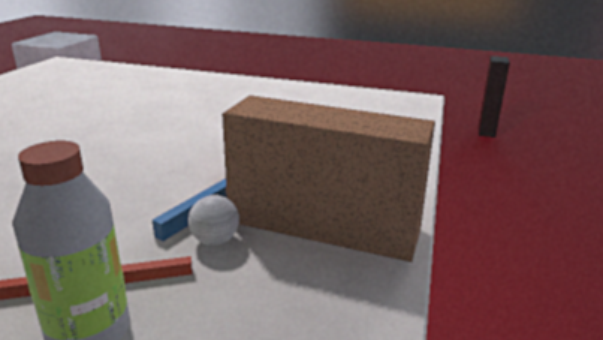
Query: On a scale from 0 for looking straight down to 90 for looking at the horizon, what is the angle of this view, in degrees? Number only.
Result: 63
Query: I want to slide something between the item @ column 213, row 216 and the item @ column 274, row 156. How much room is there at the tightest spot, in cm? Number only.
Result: 0.8
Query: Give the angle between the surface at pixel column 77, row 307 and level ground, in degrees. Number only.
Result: 90
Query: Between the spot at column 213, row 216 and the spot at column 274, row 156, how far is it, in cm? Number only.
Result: 6.6
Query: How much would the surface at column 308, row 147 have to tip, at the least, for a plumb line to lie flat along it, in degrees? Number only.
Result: 0
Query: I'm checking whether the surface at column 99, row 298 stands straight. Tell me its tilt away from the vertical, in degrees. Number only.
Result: 0
